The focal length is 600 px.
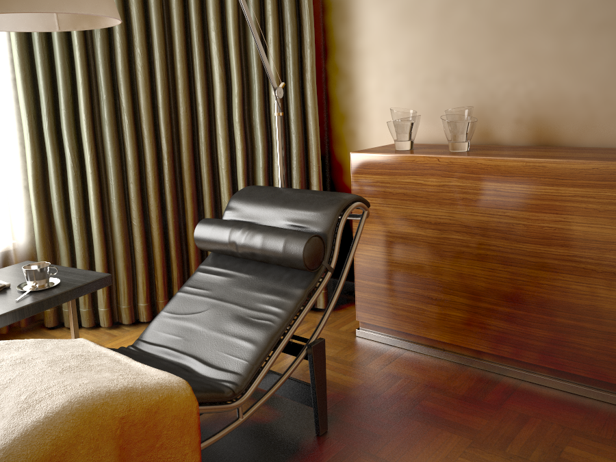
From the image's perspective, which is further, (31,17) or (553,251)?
(553,251)

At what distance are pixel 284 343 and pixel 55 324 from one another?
69.5 inches

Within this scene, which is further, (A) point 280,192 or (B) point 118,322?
(B) point 118,322

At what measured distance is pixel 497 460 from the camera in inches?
78.7

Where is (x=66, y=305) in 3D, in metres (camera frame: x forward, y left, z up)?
(3.17, 1.26, -0.39)

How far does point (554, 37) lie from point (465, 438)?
1.65 metres

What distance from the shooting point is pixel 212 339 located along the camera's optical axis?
2073mm

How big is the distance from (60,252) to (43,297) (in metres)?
1.10

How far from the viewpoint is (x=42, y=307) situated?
211 cm

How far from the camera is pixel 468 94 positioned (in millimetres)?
2806

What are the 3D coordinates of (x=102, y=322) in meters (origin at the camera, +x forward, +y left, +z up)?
(3.17, 1.07, -0.47)

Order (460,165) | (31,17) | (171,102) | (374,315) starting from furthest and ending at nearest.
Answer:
1. (171,102)
2. (374,315)
3. (460,165)
4. (31,17)

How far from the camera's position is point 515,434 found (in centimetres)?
213

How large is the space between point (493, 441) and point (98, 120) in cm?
231

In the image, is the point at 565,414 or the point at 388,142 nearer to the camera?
the point at 565,414

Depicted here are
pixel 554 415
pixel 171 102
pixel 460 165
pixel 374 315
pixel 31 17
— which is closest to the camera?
pixel 31 17

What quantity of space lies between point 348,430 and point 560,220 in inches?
42.7

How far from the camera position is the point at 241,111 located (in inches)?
121

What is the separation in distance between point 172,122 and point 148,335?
133cm

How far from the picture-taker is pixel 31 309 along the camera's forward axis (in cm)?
207

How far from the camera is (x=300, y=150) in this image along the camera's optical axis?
313 cm

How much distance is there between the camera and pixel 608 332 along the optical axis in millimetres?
2231

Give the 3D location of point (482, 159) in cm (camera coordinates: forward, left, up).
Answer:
(238, -69, 28)
